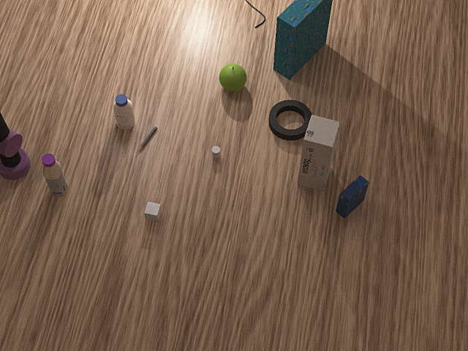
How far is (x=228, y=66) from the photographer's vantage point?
2104mm

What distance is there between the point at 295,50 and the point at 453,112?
1.484 ft

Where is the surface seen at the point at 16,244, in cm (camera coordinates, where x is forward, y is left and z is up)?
(190.8, 51.9, -16.5)

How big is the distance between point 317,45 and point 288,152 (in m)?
0.34

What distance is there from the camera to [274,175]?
2.01 meters

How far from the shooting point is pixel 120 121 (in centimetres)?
205.2

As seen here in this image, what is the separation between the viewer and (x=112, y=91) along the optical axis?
214.2cm

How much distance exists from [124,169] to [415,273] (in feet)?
2.48

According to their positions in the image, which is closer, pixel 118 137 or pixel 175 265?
pixel 175 265

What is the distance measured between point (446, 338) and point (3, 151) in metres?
1.11

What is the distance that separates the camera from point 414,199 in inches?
77.79

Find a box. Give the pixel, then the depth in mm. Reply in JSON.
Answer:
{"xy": [317, 152], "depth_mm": 1849}

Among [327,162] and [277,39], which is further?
[277,39]

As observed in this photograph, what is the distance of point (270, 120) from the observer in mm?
2068

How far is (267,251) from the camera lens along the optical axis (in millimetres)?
1901

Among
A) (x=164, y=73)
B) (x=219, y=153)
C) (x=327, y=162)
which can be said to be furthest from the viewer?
(x=164, y=73)

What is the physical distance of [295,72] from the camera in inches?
85.47

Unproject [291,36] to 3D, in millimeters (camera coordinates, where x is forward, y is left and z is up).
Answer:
(2021, -145, 350)
